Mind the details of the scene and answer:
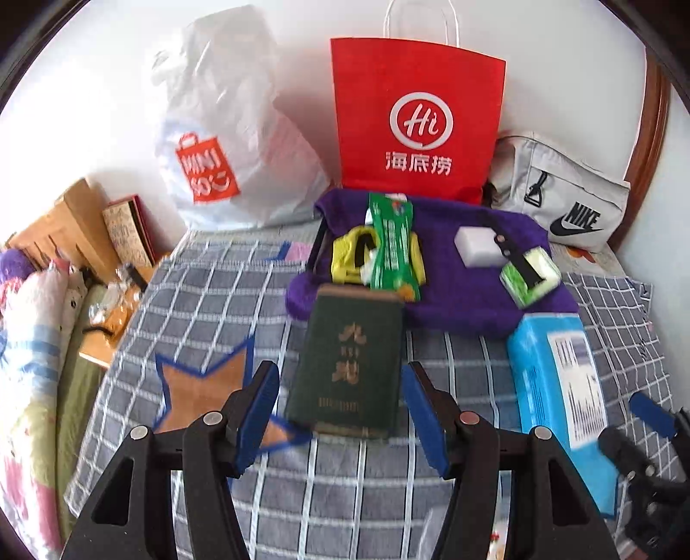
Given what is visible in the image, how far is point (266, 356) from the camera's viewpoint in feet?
0.848

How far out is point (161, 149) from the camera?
0.267 metres

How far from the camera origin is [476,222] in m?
0.357

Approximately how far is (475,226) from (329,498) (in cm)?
39.8

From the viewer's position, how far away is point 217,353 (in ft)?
0.861

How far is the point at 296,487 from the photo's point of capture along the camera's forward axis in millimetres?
181

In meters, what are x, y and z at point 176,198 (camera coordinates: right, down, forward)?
(-0.255, -0.157, 0.332)

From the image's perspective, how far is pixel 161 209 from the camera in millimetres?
551

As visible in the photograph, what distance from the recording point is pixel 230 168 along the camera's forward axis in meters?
0.272

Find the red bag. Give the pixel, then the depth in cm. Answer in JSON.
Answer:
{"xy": [414, 86], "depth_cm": 24.1}

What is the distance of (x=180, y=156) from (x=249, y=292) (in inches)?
8.23

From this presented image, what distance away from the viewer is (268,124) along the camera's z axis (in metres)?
0.249

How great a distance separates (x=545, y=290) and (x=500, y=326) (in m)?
0.094

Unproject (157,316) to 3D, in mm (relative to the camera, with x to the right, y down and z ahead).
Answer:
(-243, 23, 290)

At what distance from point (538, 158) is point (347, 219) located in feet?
1.080

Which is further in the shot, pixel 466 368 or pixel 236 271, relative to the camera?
pixel 236 271

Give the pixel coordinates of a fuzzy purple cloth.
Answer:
(466, 302)

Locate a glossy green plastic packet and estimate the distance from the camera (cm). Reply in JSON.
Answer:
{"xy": [390, 250], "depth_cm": 27.7}

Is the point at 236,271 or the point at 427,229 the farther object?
the point at 427,229

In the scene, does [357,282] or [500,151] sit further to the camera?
[500,151]
